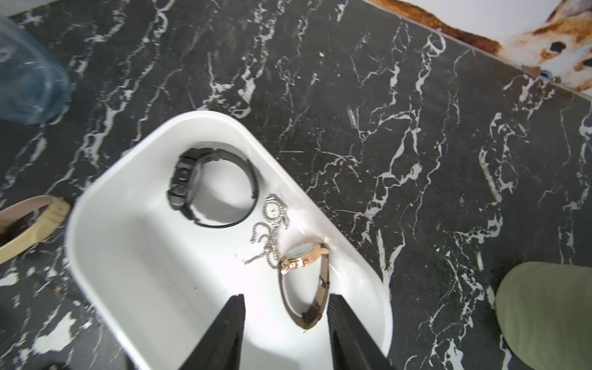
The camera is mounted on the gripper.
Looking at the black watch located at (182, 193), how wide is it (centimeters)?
8 centimeters
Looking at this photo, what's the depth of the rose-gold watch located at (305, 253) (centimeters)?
20 centimeters
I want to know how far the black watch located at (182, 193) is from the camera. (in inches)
7 inches
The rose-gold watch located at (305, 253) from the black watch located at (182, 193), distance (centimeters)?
12 centimeters
